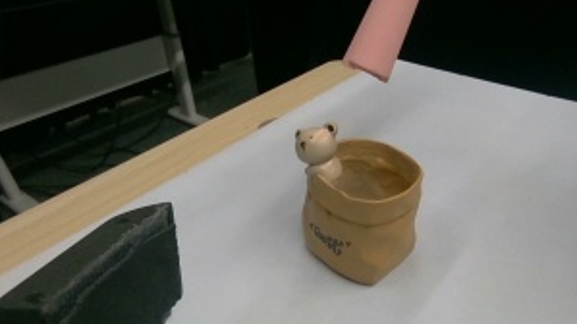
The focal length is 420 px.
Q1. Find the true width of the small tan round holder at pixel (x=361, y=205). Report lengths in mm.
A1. Around 74 mm

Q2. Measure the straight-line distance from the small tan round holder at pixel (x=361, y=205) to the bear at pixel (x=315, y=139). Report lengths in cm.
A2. Around 5 cm

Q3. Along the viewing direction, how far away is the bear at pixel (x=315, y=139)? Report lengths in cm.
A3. Around 27 cm

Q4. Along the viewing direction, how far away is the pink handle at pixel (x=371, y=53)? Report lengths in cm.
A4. Around 24 cm

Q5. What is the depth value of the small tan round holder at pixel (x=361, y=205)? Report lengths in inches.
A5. Around 10 in

